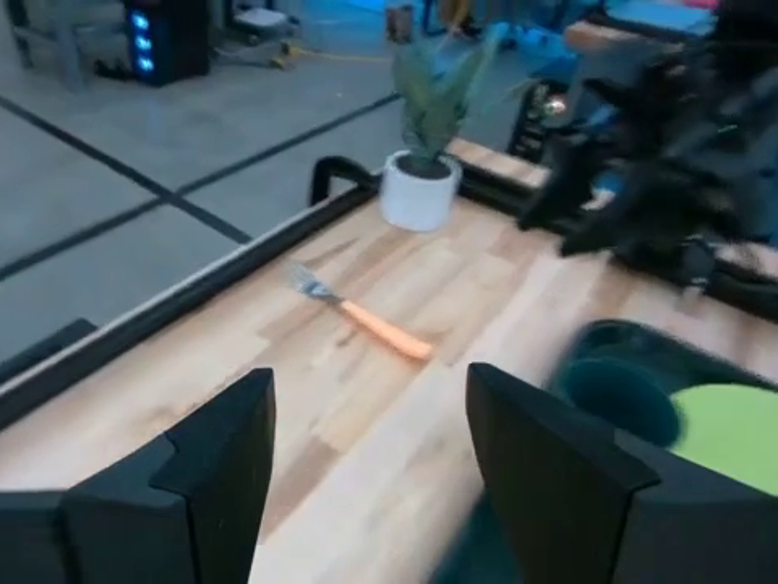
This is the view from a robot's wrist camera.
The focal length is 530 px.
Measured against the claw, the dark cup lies right.
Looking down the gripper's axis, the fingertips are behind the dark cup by 248 millimeters.
